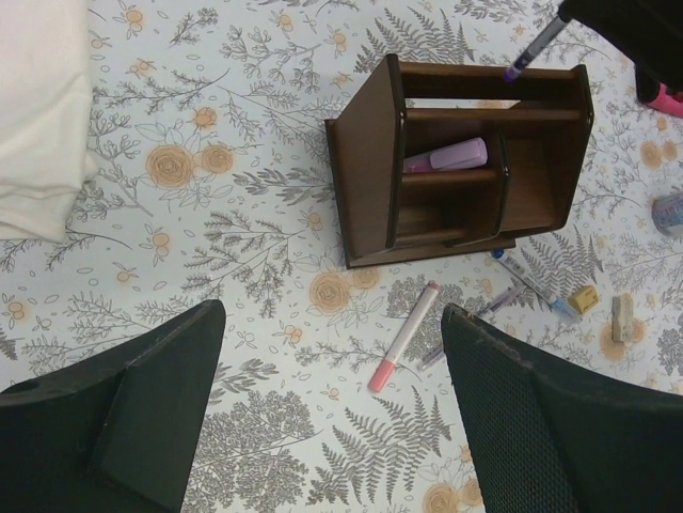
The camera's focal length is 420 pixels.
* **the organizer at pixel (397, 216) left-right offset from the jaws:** right by 49mm
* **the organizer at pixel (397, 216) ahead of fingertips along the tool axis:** 144mm
